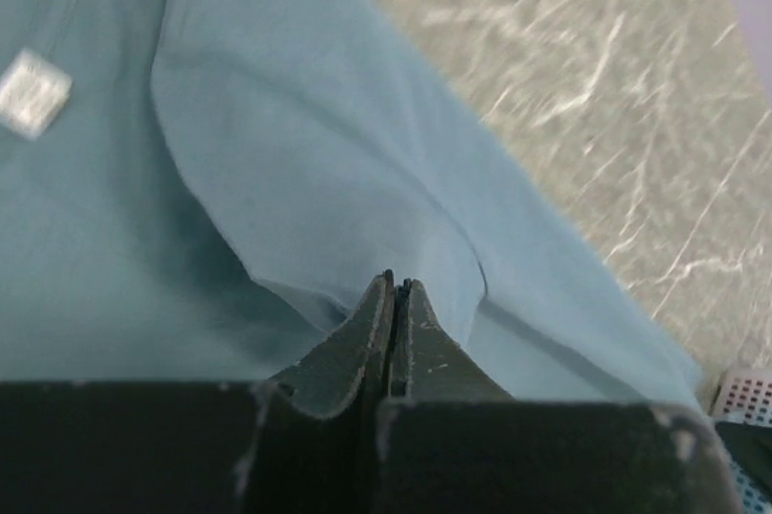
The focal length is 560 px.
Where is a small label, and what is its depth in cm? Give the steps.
Position in the image: (31, 92)
Opposite edges: (9, 126), (50, 64)
Size in the image = √((50 − 9)² + (126 − 64)²) = 74 px
True size ≈ 3.1 cm
Distance from the camera = focal length × true size ÷ size in the image = 560 × 3.1 ÷ 74 = 23.5 cm
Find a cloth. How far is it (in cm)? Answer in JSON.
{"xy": [254, 150], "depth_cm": 28.0}
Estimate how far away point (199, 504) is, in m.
0.030
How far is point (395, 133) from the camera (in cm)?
33.1
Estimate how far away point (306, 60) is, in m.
0.293
